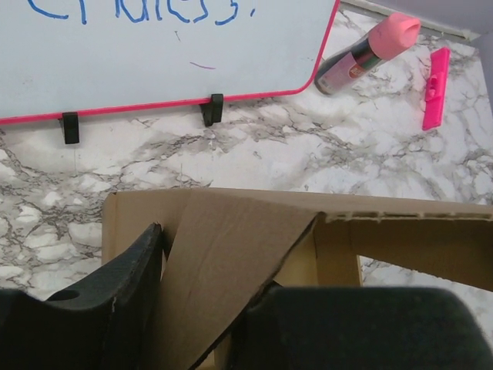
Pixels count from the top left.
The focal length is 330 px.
Input: With the pink-capped bottle as the goal, is the required motion of the cardboard at (249,235) to the left or to the right in the image?
[a] right
[b] left
Output: [a]
Input: To reach the pink-capped bottle in this image, which way should the cardboard at (249,235) go vertically?
[a] down
[b] up
Output: [b]
Input: The cardboard at (249,235) stays put; to reach it, must the pink-capped bottle move farther from the camera or closer to it?
[a] farther
[b] closer
Output: [b]
